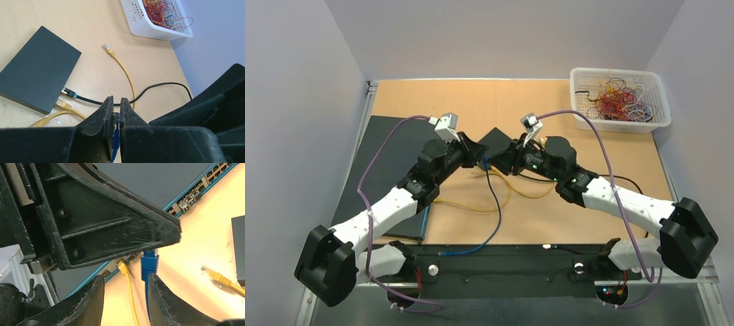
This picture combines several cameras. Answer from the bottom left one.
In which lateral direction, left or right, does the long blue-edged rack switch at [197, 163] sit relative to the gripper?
From what I can see, right.
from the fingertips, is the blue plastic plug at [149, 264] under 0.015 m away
No
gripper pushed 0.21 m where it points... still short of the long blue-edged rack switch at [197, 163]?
Yes
